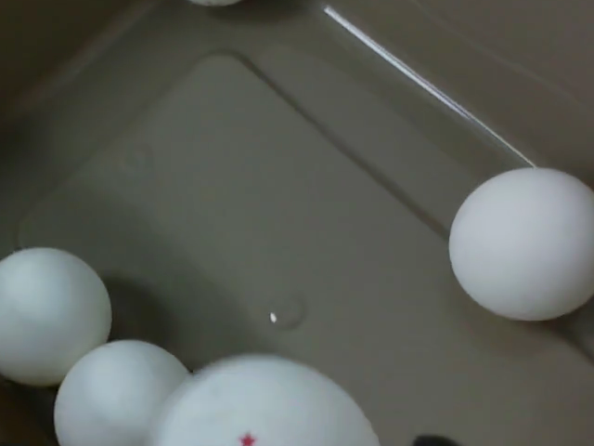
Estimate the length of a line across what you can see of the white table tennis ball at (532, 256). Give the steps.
True span ≈ 4.0 cm
Endpoints: (532, 168), (532, 320)
Span in pixels = 320 - 168 = 152 px
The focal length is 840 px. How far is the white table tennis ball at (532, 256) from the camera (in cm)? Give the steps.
Depth = focal length · true span / span in pixels = 840 · 4.0 / 152 = 22.1 cm
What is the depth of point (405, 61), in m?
0.276
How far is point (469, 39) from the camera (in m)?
0.247
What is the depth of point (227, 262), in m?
0.264
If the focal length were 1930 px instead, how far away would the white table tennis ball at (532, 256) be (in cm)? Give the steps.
Depth = focal length · true span / span in pixels = 1930 · 4.0 / 152 = 50.8 cm
